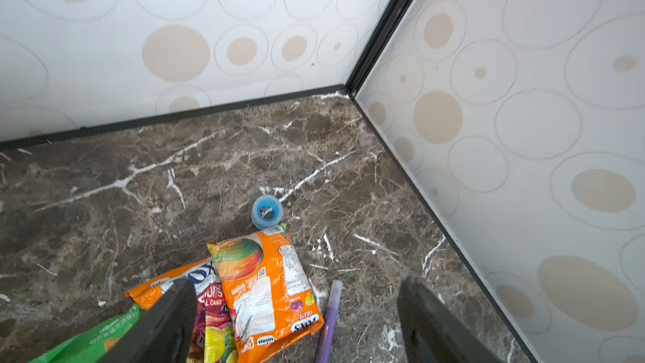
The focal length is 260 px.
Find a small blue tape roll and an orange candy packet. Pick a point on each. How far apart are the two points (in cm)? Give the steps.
Small blue tape roll: pixel (266, 201), depth: about 41.2 cm
Orange candy packet: pixel (266, 287), depth: about 32.2 cm
Difference across the image: about 8.4 cm
Depth difference = 41.2 - 32.2 = 9.0 cm
Distance = sqrt(difference across the image^2 + depth difference^2) = sqrt(8.4^2 + 9.0^2) = 12.3 cm
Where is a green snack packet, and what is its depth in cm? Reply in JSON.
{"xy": [69, 360], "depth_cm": 24.5}
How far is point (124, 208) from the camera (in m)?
0.37
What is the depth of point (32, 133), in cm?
40.1
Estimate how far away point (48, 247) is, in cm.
31.8
